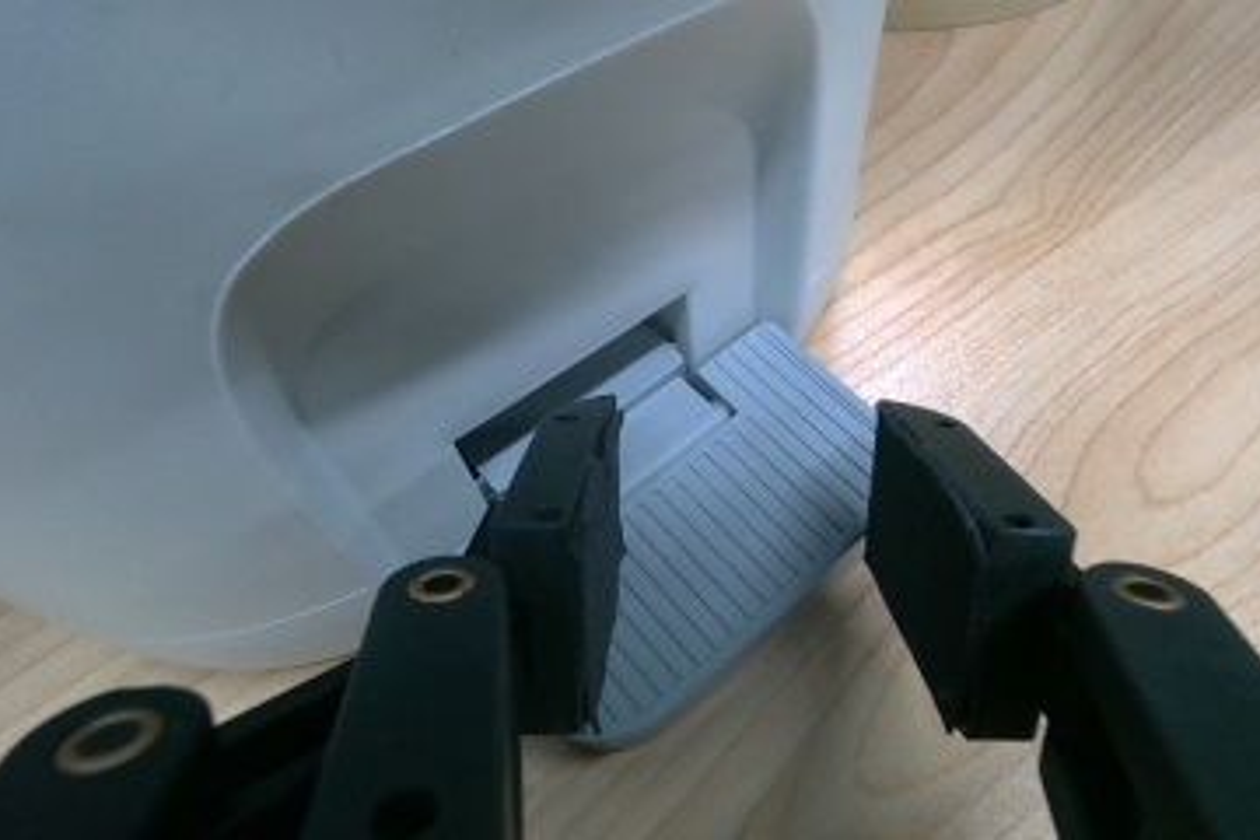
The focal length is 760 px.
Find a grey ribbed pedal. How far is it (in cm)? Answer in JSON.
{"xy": [747, 519], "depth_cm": 9.9}
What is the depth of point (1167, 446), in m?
0.128
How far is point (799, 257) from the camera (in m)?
0.121
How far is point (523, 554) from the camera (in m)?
0.071
